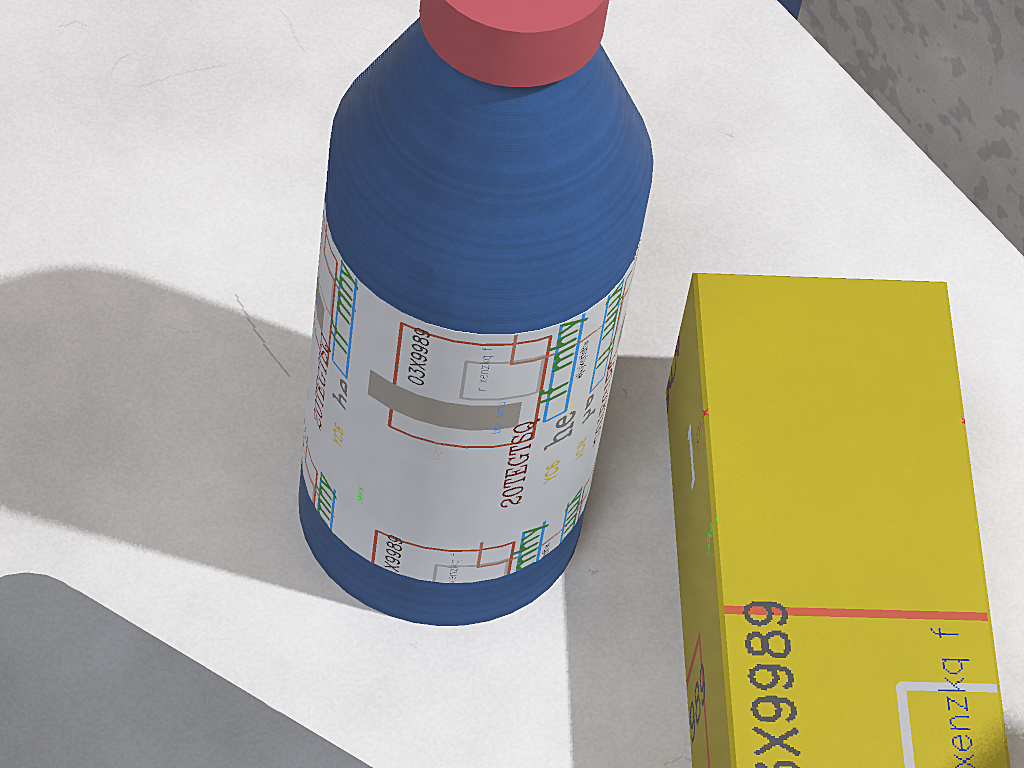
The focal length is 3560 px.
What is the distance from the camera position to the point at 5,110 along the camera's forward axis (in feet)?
2.404

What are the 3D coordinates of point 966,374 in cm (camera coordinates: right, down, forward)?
(9.2, -0.2, 71.7)

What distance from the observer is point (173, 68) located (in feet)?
2.441

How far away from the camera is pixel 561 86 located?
1.872ft

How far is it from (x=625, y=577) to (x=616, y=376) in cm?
4.8

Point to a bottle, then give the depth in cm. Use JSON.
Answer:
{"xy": [469, 307], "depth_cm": 59.0}

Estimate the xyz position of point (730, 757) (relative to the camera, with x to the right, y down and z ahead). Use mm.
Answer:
(38, 64, 612)

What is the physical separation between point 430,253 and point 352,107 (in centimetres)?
3.0

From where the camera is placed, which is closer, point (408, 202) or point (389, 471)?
point (408, 202)

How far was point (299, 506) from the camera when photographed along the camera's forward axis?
68.0 cm

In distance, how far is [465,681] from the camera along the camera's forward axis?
662mm

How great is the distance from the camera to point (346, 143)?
0.591m

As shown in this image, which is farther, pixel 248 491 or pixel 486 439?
pixel 248 491

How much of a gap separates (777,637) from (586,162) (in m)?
0.099

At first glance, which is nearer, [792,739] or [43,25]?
[792,739]

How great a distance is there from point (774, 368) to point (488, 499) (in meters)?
0.063

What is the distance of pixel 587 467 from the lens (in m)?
0.653

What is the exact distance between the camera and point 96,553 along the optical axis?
26.41 inches
